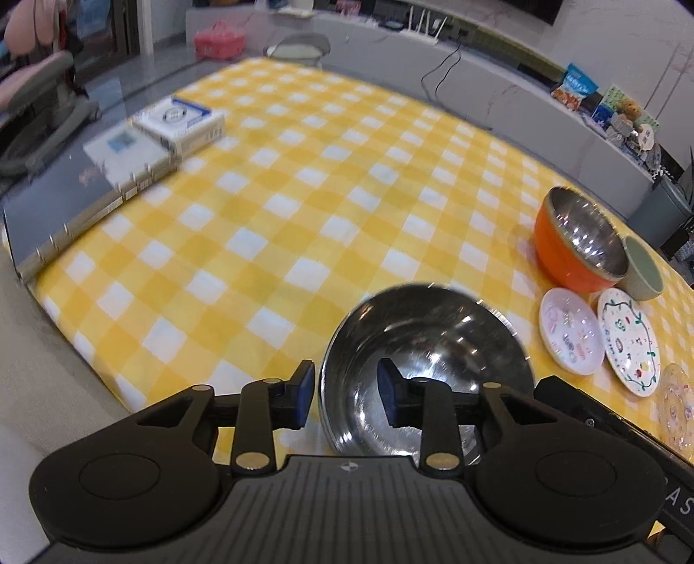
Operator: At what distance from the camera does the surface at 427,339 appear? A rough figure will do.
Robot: 198 mm.
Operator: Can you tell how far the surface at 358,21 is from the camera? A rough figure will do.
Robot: 1312 mm.
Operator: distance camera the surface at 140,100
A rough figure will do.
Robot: 1158 mm.
